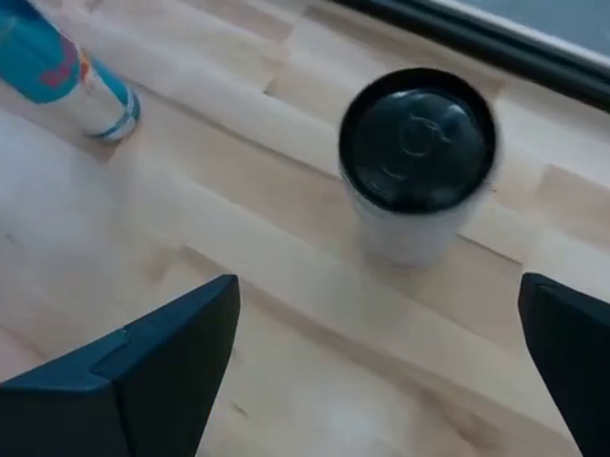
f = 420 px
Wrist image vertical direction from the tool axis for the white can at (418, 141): up
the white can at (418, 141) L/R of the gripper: right
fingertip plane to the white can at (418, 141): 46 mm
